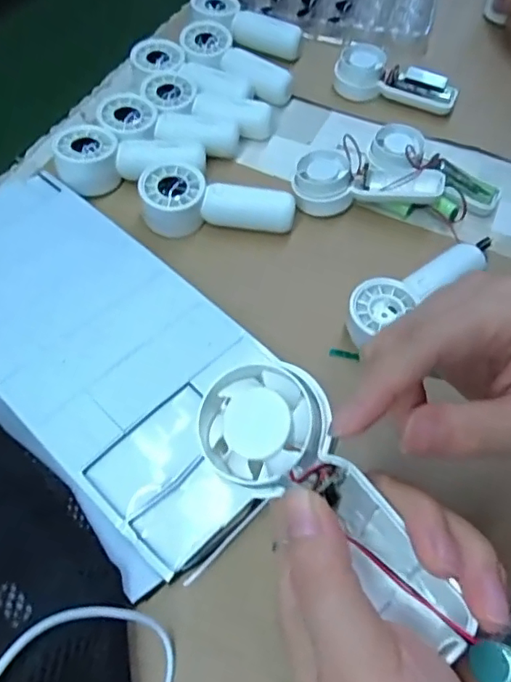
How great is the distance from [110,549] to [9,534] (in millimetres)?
49

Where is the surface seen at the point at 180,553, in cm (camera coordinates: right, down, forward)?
(-3.8, 10.9, 28.5)

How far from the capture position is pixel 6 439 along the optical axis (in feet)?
1.00

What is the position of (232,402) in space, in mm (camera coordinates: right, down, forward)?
(-8, 21, 192)

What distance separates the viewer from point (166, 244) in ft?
1.35

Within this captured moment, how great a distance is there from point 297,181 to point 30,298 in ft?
0.67

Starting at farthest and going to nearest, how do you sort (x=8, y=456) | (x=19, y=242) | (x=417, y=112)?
(x=417, y=112) → (x=19, y=242) → (x=8, y=456)

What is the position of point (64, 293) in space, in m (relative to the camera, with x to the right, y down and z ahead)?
(-0.124, -0.031, 0.362)

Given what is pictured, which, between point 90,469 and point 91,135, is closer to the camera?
point 90,469

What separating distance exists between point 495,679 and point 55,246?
349mm

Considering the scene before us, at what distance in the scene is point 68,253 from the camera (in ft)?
1.25

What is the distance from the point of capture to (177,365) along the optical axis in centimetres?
33.1

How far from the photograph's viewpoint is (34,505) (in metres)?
0.29

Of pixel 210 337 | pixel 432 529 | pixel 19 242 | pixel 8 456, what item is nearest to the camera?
pixel 432 529

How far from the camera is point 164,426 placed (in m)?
0.32

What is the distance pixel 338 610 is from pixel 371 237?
323 millimetres

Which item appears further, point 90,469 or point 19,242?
point 19,242

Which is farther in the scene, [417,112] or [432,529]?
[417,112]

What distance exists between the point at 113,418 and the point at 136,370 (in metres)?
0.03

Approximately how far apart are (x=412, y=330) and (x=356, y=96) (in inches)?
15.02

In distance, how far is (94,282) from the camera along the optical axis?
366mm

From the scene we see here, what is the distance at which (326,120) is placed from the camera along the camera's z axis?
0.48m

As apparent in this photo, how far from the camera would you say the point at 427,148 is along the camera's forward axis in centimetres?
43.1
